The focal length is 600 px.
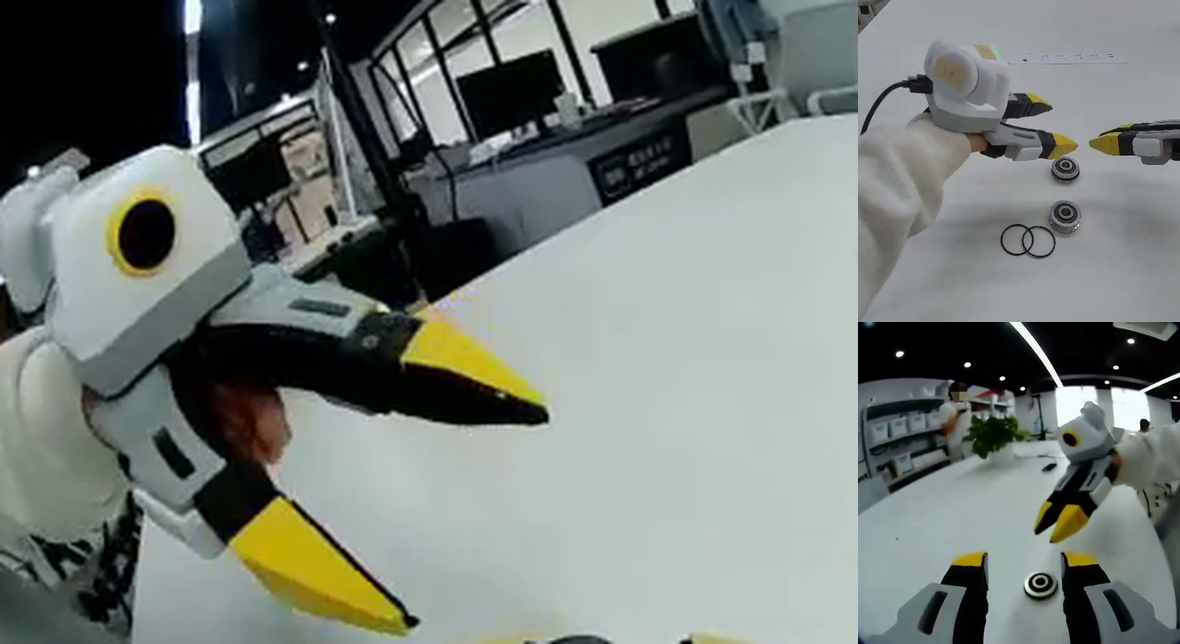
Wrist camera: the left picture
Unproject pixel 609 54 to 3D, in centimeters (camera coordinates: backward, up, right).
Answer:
(-330.3, 167.4, 101.7)

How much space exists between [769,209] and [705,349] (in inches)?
10.96

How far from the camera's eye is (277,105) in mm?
5571

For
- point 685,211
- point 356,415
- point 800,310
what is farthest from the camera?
point 685,211

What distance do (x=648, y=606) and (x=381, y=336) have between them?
0.441 feet

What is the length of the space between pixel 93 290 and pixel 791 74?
7.997 ft

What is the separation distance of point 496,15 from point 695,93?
2.895 metres

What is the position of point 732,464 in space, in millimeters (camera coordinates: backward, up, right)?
(-230, -63, 131)

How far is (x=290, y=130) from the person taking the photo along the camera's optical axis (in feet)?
17.698

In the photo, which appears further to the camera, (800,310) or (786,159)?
(786,159)

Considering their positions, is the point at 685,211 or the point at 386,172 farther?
the point at 386,172

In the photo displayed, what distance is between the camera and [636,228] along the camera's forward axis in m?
0.631

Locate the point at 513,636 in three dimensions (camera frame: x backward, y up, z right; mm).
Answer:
(-205, -121, 27)

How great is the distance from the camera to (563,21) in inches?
153.53

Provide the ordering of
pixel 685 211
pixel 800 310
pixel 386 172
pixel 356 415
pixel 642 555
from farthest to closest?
pixel 386 172, pixel 685 211, pixel 356 415, pixel 800 310, pixel 642 555

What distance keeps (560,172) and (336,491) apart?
201.9 centimetres

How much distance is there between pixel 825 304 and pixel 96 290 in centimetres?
37.4

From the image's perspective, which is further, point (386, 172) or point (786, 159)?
point (386, 172)

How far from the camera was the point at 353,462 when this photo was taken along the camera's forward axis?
16.62 inches

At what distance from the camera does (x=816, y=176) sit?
54.5 centimetres

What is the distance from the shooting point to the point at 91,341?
17.2 centimetres

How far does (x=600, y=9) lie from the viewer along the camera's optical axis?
141.15 inches

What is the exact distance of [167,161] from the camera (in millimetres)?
186
